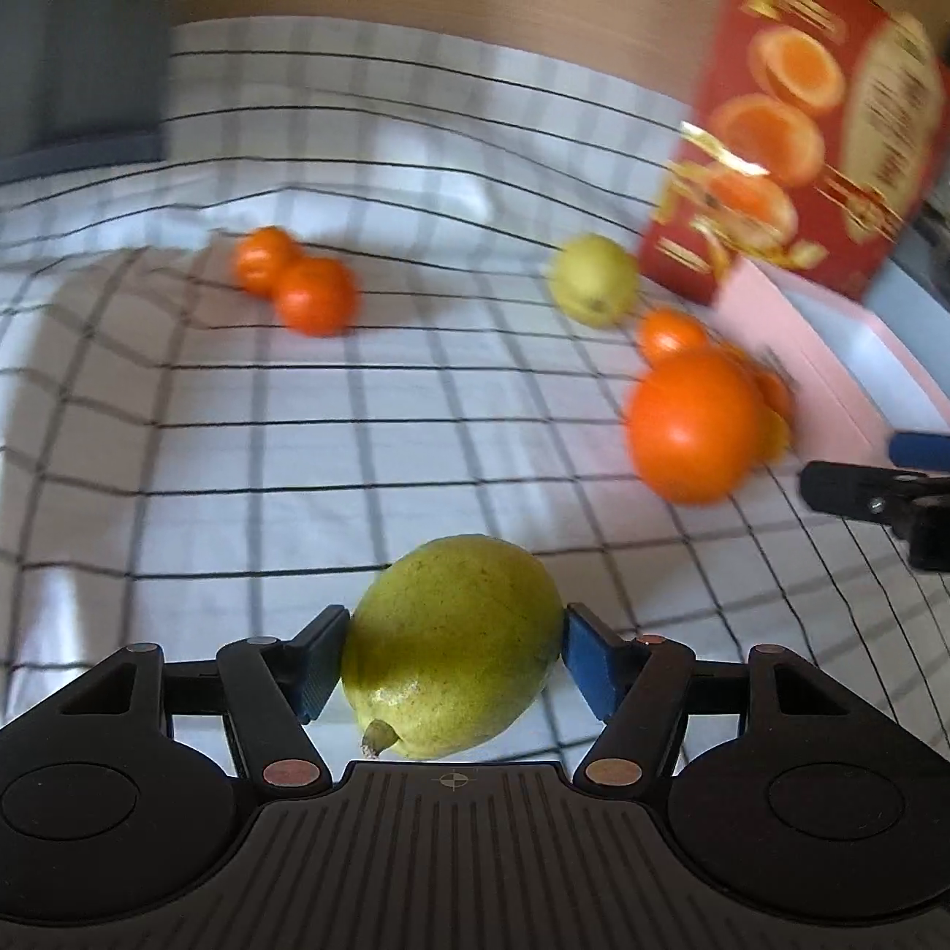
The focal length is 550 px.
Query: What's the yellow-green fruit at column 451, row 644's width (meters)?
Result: 0.056
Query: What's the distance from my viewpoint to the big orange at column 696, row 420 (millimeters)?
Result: 213
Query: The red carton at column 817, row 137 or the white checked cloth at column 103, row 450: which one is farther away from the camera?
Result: red carton
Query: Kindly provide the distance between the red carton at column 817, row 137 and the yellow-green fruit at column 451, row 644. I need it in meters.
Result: 0.455
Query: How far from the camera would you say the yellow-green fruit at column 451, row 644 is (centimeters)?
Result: 11.4
